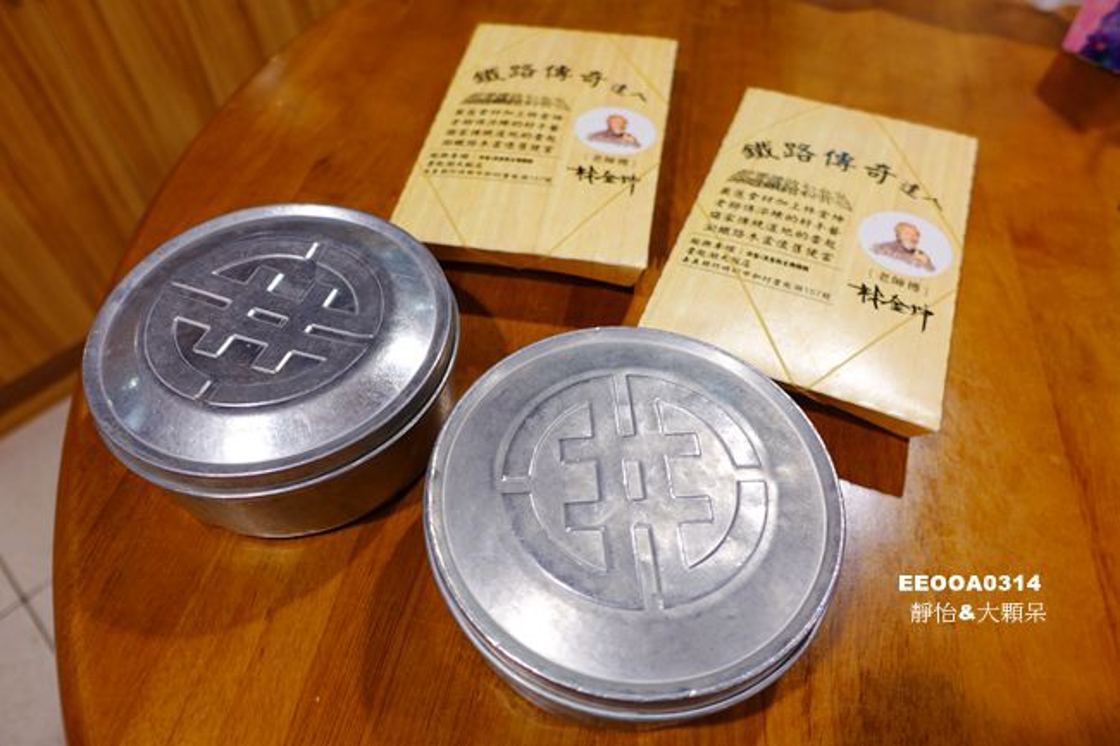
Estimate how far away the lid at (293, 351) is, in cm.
32.4
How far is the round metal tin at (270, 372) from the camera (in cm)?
32.4
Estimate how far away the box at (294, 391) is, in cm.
32.4
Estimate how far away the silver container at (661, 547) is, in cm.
28.2
